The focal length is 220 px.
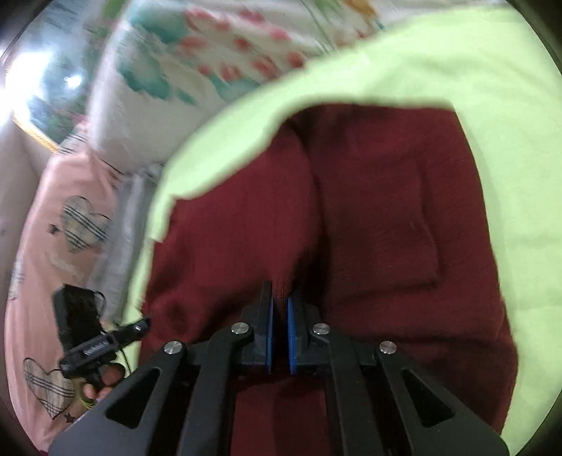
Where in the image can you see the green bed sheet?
(474,81)

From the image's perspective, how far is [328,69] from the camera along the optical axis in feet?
0.791

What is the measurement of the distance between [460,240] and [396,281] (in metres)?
0.045

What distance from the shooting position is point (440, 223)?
9.8 cm

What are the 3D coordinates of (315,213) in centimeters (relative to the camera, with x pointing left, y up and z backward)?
(-2.6, 1.3, -14.9)

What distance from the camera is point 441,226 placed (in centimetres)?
9.7

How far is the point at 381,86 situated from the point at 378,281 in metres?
0.195

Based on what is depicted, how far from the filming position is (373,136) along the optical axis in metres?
0.155

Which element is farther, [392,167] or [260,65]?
[260,65]

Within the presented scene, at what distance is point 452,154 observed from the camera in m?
0.104

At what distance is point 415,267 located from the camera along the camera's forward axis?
9.9 cm

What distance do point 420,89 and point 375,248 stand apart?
6.46 inches

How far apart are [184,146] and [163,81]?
0.629ft

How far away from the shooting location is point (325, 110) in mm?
189

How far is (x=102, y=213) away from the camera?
23.04 inches

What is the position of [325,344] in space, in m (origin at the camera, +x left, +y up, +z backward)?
(-0.017, -0.042, -0.072)

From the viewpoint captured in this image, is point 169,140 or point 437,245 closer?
point 437,245

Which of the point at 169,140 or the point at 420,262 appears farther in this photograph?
the point at 169,140
